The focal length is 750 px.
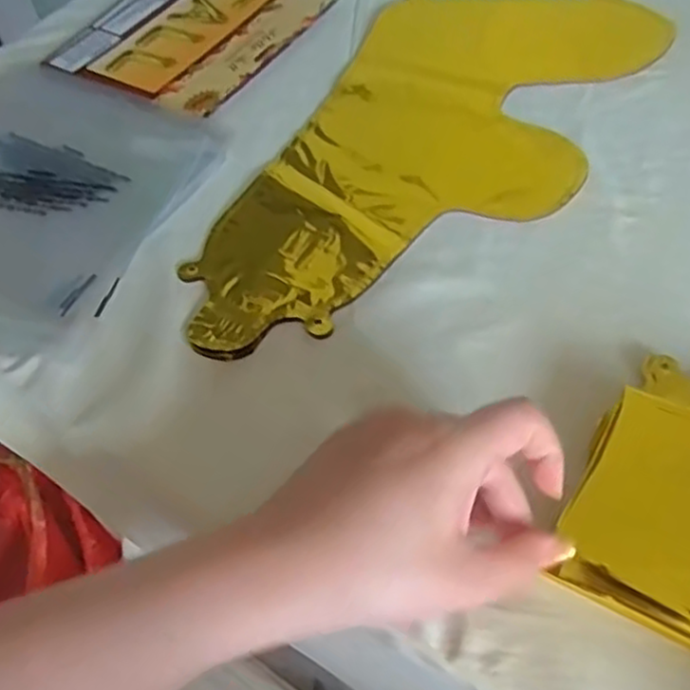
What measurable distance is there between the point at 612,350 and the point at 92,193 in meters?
0.34

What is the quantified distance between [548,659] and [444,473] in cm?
9.7

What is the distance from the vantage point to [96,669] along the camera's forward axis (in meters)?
0.30

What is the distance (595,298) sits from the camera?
43.1 centimetres

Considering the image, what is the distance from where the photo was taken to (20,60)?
0.60 m

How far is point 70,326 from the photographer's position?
1.398 feet

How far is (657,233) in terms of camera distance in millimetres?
463

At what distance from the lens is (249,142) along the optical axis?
530mm

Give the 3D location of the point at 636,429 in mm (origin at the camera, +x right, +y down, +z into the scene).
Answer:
(135, 39, 354)

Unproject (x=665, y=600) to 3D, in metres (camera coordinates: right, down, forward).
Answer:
(0.134, 0.107, 0.320)

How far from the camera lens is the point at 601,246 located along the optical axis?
456 millimetres

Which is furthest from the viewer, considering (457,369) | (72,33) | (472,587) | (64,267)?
(72,33)

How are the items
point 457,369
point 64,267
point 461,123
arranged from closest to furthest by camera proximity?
point 457,369 < point 64,267 < point 461,123

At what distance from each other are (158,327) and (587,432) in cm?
23.8

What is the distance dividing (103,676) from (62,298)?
22.2 cm

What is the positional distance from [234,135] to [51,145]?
0.424ft

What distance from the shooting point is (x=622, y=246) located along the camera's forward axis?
0.46 meters

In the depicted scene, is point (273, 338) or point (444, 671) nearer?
point (444, 671)

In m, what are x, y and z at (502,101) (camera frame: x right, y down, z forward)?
(0.114, -0.177, 0.551)

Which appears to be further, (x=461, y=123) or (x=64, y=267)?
(x=461, y=123)

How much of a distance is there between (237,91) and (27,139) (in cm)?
15.7

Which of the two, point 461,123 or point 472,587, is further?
point 461,123

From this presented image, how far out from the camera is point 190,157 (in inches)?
20.07
